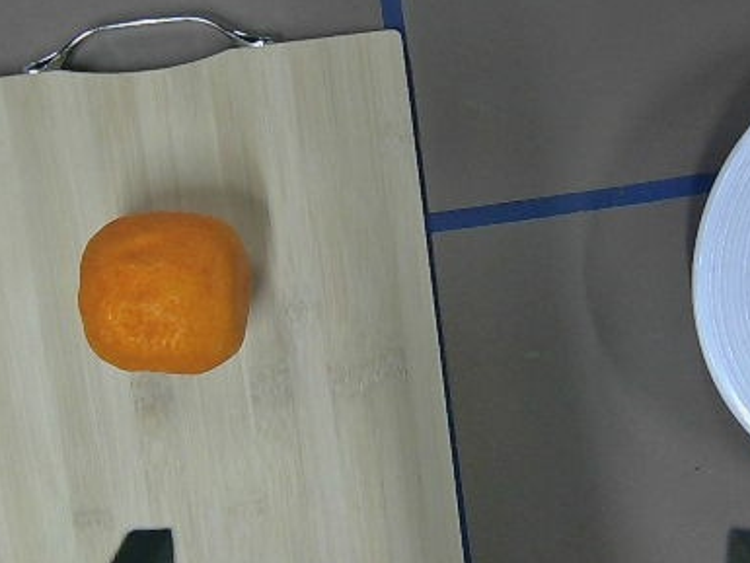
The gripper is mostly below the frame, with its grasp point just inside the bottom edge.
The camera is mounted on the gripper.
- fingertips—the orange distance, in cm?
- 23.3 centimeters
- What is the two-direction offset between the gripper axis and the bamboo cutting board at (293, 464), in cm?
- Left: 5.4 centimeters; down: 9.1 centimeters
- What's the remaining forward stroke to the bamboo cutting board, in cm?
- 27.9 centimeters
